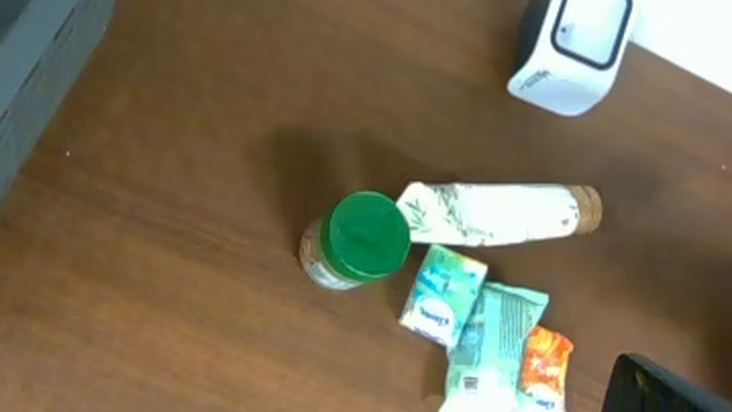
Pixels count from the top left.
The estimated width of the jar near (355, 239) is 6.1 cm.
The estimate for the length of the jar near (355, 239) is 9.2 cm.
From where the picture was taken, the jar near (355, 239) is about 50.2 cm away.
